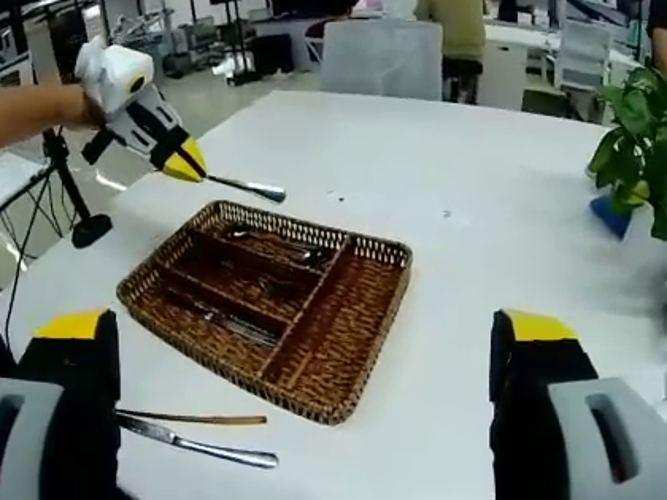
**Question:** What's the z-distance of the basket @ (367,319) from the camera? Report lengths in centimeters. Use a full sentence.
**Answer:** The basket @ (367,319) is at a depth of 42.9 cm.

**Question:** For the log: distance between the basket @ (367,319) and point (570,37)? Report lengths in centimeters. Use a full sentence.
**Answer:** The basket @ (367,319) and point (570,37) are 246.3 cm apart.

**Question:** which is nearer, the thin wooden stick @ (196,419) or point (362,292)
Use a full sentence.
**Answer:** Looking at the thin wooden stick @ (196,419) and point (362,292), the camera sits closer to the thin wooden stick @ (196,419).

**Question:** Please estimate how far point (362,292) lies from the thin wooden stick @ (196,419). Report lengths in centimeters. Use a full sentence.
**Answer:** Measured point to point, point (362,292) and the thin wooden stick @ (196,419) are 27.2 cm apart.

**Question:** How far do you reckon point (551,3) is from point (280,319)? Report lengths in centimeters. Use a full sentence.
**Answer:** Point (280,319) lies at a distance from point (551,3) of about 533.5 cm.

**Question:** is point (570,37) nearer to camera compared to point (496,300)
**Answer:** No.

